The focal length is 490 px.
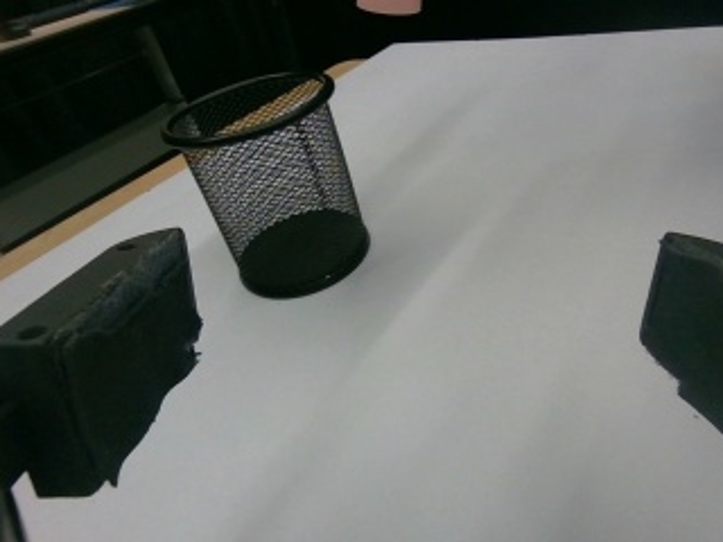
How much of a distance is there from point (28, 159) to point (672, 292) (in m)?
1.901

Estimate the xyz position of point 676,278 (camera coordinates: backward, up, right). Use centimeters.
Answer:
(-7.9, -0.1, 5.3)

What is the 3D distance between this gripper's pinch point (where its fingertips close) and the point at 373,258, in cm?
18.3

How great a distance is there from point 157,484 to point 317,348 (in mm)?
89

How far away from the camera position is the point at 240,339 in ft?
0.863

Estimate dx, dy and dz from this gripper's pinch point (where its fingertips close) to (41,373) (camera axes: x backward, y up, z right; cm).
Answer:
(5.1, -1.0, -5.3)

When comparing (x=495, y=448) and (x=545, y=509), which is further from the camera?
(x=495, y=448)

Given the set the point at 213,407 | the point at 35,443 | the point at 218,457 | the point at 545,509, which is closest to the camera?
the point at 35,443

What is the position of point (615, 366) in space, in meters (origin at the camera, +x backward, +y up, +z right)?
(-0.195, -0.039, 0.104)

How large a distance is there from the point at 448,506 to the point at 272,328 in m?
0.134

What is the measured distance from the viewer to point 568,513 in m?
0.156

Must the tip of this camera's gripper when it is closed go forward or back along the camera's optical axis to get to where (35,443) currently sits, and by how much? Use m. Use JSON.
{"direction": "back", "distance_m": 0.049}

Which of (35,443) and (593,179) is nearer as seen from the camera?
(35,443)

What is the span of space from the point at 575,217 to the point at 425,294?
0.103 meters

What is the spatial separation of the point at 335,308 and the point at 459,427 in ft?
0.330

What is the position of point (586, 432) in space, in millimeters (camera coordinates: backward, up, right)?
(-176, -60, 83)

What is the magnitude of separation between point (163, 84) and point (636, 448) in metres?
1.942

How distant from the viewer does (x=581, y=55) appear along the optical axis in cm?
48.2

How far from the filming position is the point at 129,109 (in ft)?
5.822

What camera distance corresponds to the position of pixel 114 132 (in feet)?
5.744

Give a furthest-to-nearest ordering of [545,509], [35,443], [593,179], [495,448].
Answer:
[593,179] > [495,448] > [545,509] > [35,443]

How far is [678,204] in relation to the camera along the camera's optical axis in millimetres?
268

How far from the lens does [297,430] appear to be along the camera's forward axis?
209 millimetres

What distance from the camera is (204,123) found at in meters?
0.275

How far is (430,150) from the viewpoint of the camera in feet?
1.282

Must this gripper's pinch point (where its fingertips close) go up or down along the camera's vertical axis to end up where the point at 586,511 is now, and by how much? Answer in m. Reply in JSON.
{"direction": "down", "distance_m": 0.076}
